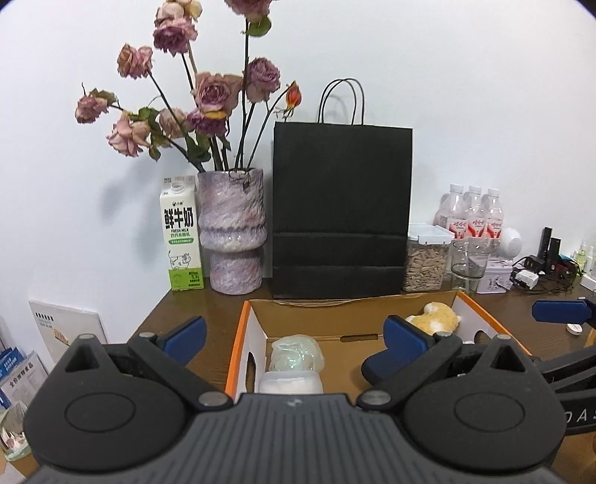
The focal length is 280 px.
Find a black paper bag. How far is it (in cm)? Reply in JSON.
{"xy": [342, 182], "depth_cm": 48.0}
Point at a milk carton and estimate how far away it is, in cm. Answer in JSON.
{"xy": [178, 207], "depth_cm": 50.7}
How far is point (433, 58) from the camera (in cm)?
48.5
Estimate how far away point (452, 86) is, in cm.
50.5
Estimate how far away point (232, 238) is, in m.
0.493
